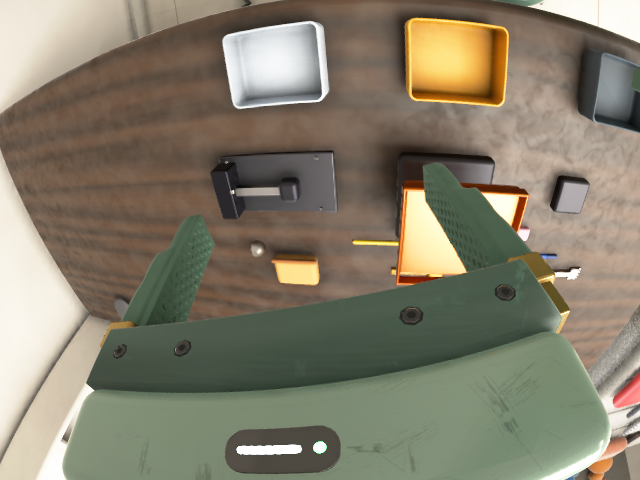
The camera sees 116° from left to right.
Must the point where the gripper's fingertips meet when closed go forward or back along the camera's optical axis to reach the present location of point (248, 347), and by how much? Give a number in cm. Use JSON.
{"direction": "back", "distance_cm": 9.0}

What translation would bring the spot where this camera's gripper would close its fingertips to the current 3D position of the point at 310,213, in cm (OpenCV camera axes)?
(-1.1, -2.6, 35.6)

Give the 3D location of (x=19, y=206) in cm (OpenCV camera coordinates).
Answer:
(-91.8, -10.2, 64.9)

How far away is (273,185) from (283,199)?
1.04 inches

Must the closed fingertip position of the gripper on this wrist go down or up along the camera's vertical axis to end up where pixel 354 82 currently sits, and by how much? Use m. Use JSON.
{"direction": "up", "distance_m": 0.188}

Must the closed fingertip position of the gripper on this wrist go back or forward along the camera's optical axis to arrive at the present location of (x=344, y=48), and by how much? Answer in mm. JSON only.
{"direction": "forward", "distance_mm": 196}

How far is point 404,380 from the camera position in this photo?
1.88 inches

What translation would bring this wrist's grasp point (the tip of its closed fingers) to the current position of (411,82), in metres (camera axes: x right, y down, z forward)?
(0.109, -0.165, 0.170)

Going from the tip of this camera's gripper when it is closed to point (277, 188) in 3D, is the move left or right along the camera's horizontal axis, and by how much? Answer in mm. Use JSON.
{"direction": "left", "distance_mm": 58}

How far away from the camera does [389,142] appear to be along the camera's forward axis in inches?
16.35

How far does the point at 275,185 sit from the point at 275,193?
0.01 meters

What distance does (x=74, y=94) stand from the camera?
0.42 metres

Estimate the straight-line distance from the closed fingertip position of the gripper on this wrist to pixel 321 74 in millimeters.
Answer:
253

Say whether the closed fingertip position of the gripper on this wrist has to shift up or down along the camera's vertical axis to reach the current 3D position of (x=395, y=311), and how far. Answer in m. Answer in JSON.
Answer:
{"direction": "down", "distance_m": 0.031}

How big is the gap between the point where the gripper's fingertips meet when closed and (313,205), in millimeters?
337

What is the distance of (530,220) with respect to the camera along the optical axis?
17.35 inches

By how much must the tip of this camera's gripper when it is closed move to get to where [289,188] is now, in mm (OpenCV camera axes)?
(-39, -56, 289)

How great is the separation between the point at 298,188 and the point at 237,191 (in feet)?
0.32

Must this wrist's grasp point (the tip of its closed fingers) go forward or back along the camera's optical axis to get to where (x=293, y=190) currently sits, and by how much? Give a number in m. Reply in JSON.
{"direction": "forward", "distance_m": 0.290}

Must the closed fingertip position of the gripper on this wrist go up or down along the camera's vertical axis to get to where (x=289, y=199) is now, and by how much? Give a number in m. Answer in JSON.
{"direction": "up", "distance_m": 0.042}
